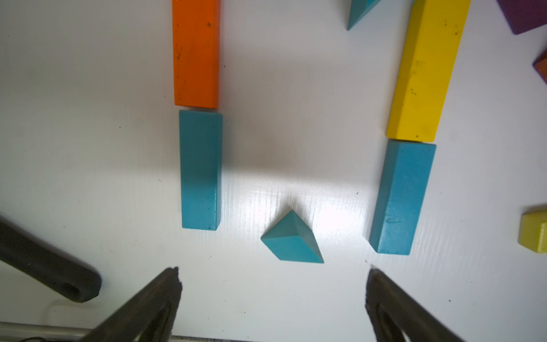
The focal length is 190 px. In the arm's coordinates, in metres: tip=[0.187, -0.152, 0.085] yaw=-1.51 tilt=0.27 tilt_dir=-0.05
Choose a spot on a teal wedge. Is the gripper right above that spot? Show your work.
Teal wedge: pixel (291, 240)
Where the gripper would land: (270, 212)
Gap right in the picture: about 0.015 m
Gap up in the picture: about -0.008 m
Picture right, in the arm's axes = (cos(yaw), sin(yaw)) = (cos(-1.51), sin(-1.51)) = (0.061, -0.998)
Picture up, in the arm's axes = (-sin(yaw), cos(yaw)) = (0.998, 0.061)
Move = gap right * picture right + gap up * picture up = 0.015 * (0.061, -0.998) + (-0.008) * (0.998, 0.061) = (-0.007, -0.015) m
Target = tip + move = (0.187, -0.152) + (-0.007, -0.015) = (0.180, -0.167) m
Length of the move = sqrt((-0.007)^2 + (-0.015)^2) = 0.017 m
Lined up (within 0.02 m)? 0.017 < 0.02, so yes
